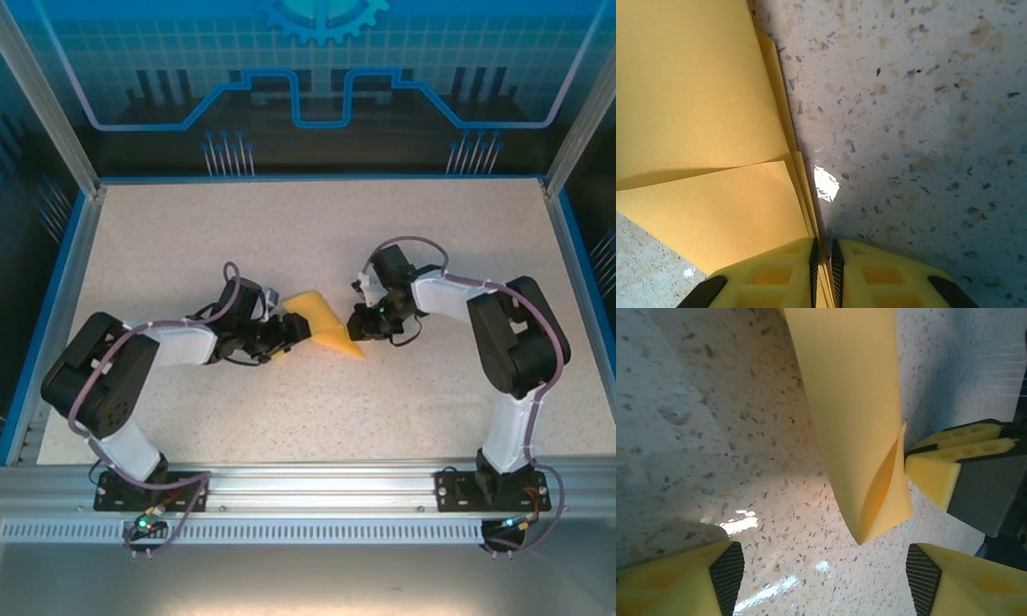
Q1. how much do we translate the arm in the plane perpendicular to the gripper's axis to target the paper @ [693, 96]
(A) right 4.9 cm / up 5.1 cm (B) right 4.9 cm / down 5.1 cm (C) left 4.9 cm / up 5.1 cm (D) left 4.9 cm / down 5.1 cm
A1. C

Q2. Ignoring left-right and up-down, how far ahead of the fingers along the approach axis is the paper @ [693, 96]?
(A) 3.5 cm (B) 2.5 cm (C) 4.9 cm
A2. B

